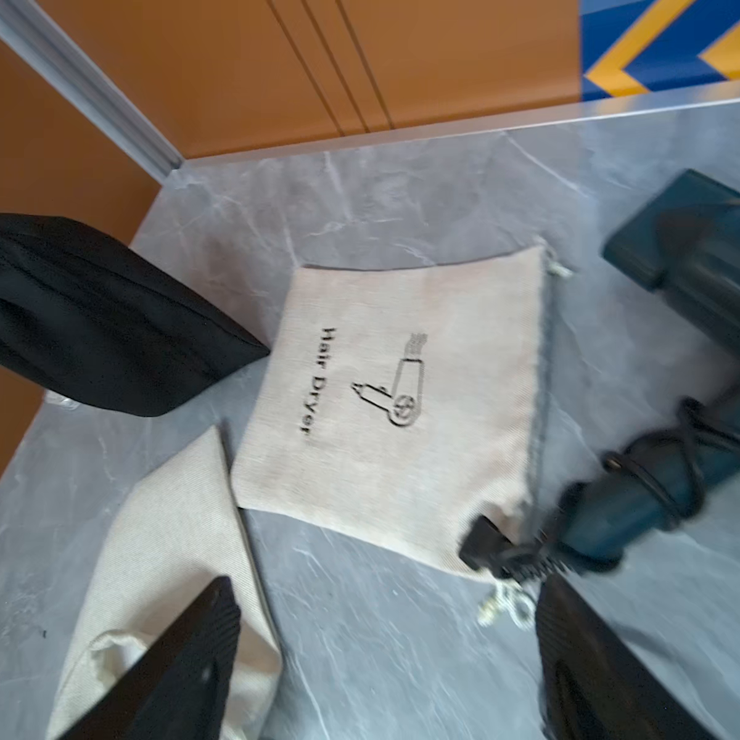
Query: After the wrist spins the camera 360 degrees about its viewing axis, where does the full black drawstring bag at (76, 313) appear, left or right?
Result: left
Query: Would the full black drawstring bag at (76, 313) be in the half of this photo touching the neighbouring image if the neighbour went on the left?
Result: yes
